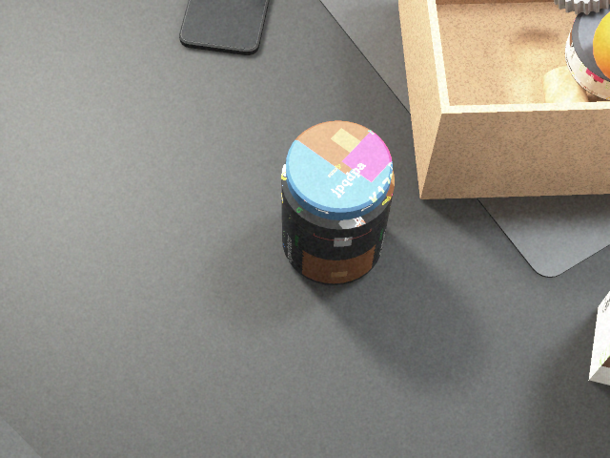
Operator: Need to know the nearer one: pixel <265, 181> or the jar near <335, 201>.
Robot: the jar near <335, 201>
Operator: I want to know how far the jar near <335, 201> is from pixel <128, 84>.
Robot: approx. 270 mm
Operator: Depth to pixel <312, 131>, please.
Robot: approx. 652 mm
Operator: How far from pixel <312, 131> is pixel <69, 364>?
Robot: approx. 244 mm
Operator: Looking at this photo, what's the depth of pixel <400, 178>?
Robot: approx. 771 mm
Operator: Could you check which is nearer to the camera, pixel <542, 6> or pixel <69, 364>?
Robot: pixel <69, 364>
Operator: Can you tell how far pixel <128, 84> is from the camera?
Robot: approx. 810 mm
